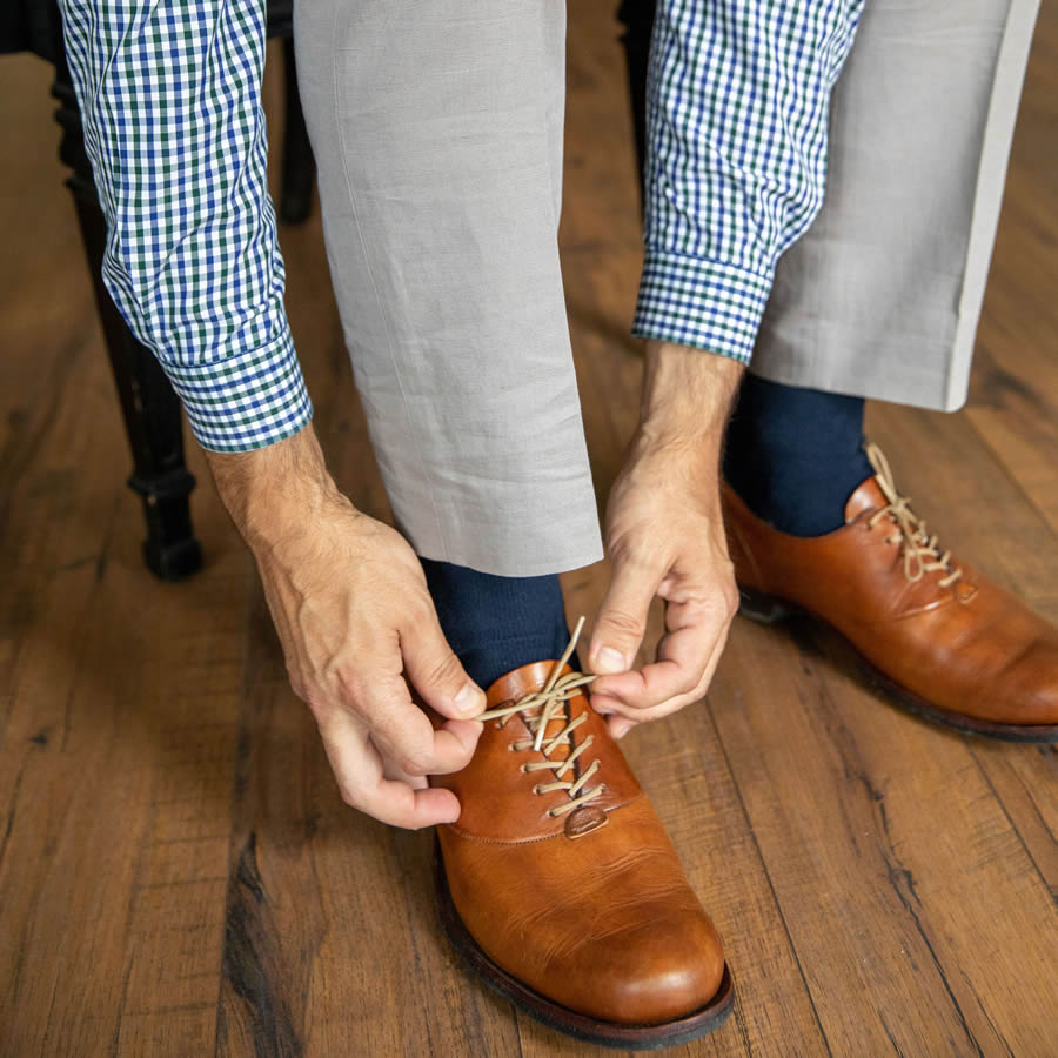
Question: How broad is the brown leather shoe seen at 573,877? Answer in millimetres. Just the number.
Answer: 120

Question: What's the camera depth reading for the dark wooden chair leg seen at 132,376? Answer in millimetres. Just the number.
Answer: 1041

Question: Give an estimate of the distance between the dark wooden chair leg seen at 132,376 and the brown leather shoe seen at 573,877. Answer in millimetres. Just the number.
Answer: 438

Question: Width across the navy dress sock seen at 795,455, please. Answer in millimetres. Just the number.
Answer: 87

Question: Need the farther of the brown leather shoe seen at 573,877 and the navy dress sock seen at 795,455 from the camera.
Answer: navy dress sock

